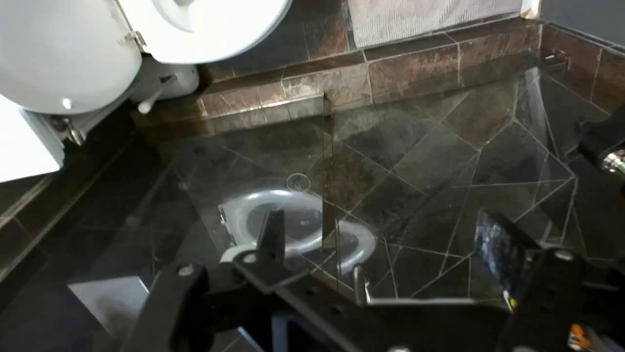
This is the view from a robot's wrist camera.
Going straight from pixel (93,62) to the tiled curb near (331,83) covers 28.7in.
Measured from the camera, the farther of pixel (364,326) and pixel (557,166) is pixel (557,166).
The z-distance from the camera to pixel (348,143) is 61.9in.
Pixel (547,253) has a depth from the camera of 4.6in.
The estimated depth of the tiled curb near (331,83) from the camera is 50.6in.
